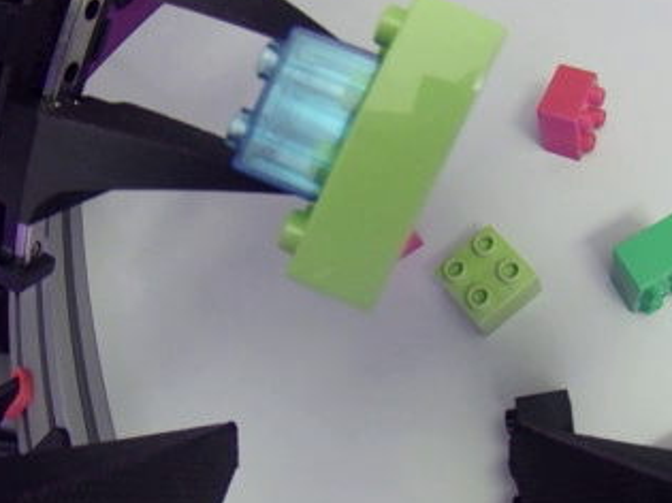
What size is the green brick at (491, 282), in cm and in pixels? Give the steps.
True size ~ 3.4 cm
Edges: (460, 248), (516, 310)
Size in pixels = sqrt((516 - 460)**2 + (310 - 248)**2) = 84 px
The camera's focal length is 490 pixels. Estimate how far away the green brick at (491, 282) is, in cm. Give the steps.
Depth = focal length * true size / size in pixels = 490 * 3.4 / 84 = 19.8 cm
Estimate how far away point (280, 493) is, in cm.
22.2
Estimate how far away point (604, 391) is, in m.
0.18
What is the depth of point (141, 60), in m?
0.44
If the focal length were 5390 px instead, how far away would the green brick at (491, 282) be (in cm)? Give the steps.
Depth = focal length * true size / size in pixels = 5390 * 3.4 / 84 = 218.2 cm
